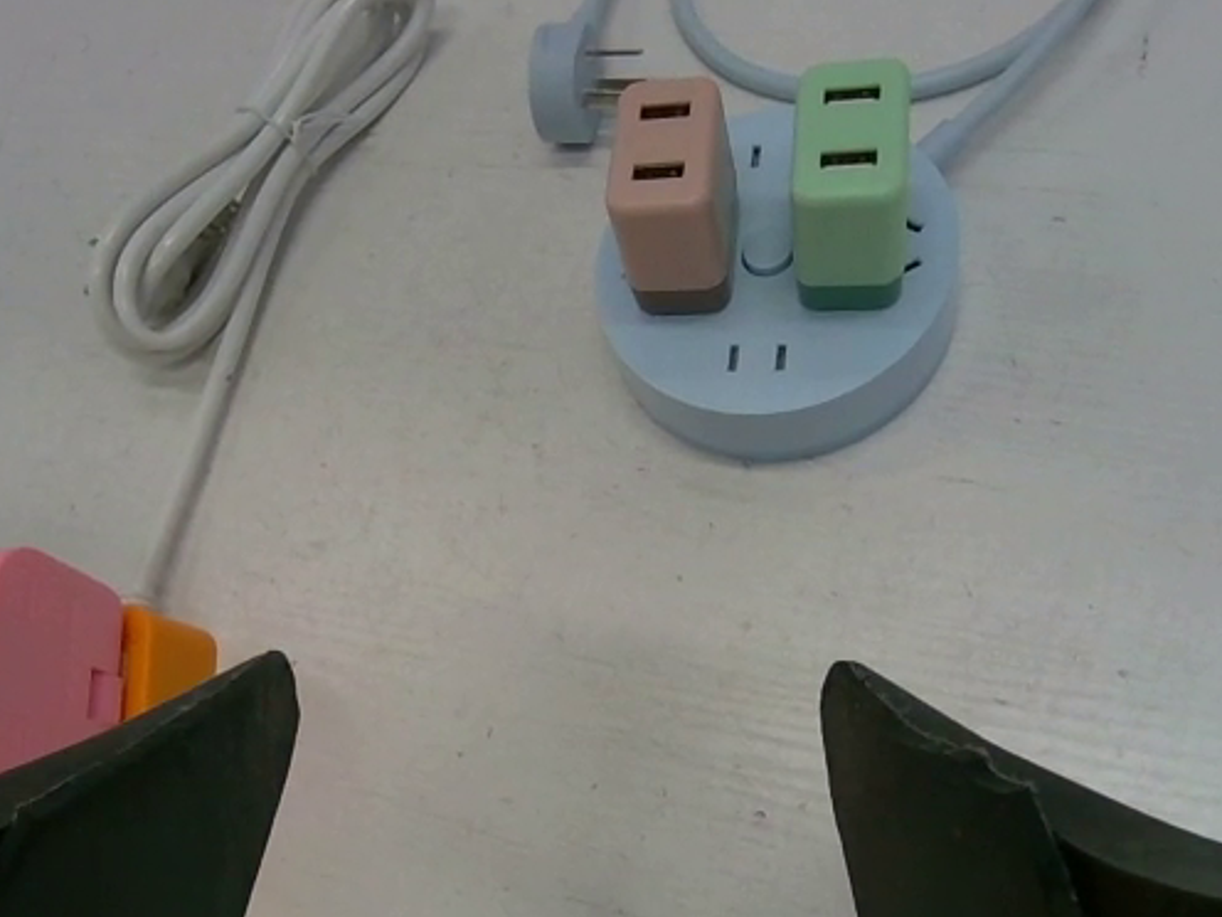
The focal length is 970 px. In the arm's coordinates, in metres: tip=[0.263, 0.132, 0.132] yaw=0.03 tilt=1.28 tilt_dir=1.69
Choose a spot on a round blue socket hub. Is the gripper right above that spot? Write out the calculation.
Round blue socket hub: pixel (769, 378)
Where the gripper would land: (701, 796)
Error right in the image ≈ 0.028 m
Error up in the image ≈ 0.103 m
Image right, in the arm's axes = (cos(yaw), sin(yaw)) = (cos(0.03), sin(0.03)) = (1.000, 0.030)
Image up, in the arm's axes = (-sin(yaw), cos(yaw)) = (-0.030, 1.000)
Move = error right × image right + error up × image up = 0.028 × (1.000, 0.030) + 0.103 × (-0.030, 1.000) = (0.025, 0.104) m
Goal = tip + move = (0.263, 0.132) + (0.025, 0.104) = (0.288, 0.236) m
Distance to move = √(0.025² + 0.104²) = 0.107 m
Lined up (within 0.02 m)? 0.107 ≥ 0.02, so no
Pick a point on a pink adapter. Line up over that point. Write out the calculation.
Pink adapter: pixel (18, 684)
Where the gripper would land: (701, 796)
Error right in the image ≈ -0.153 m
Error up in the image ≈ 0.021 m
Image right, in the arm's axes = (cos(yaw), sin(yaw)) = (cos(0.03), sin(0.03)) = (1.000, 0.030)
Image up, in the arm's axes = (-sin(yaw), cos(yaw)) = (-0.030, 1.000)
Move = error right × image right + error up × image up = -0.153 × (1.000, 0.030) + 0.021 × (-0.030, 1.000) = (-0.154, 0.016) m
Goal = tip + move = (0.263, 0.132) + (-0.154, 0.016) = (0.109, 0.148) m
Distance to move = √((-0.154)² + 0.016²) = 0.155 m
Lined up before the move (within 0.02 m)? 0.155 ≥ 0.02, so no
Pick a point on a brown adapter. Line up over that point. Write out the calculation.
Brown adapter: pixel (671, 178)
Where the gripper would land: (701, 796)
Error right in the image ≈ 0.012 m, after correcting for the viewing angle (in raw pixels, the point is left of the landing spot)
Error up in the image ≈ 0.135 m
Image right, in the arm's axes = (cos(yaw), sin(yaw)) = (cos(0.03), sin(0.03)) = (1.000, 0.030)
Image up, in the arm's axes = (-sin(yaw), cos(yaw)) = (-0.030, 1.000)
Move = error right × image right + error up × image up = 0.012 × (1.000, 0.030) + 0.135 × (-0.030, 1.000) = (0.008, 0.135) m
Goal = tip + move = (0.263, 0.132) + (0.008, 0.135) = (0.271, 0.267) m
Distance to move = √(0.008² + 0.135²) = 0.135 m
Lined up before the move (within 0.02 m)? 0.135 ≥ 0.02, so no
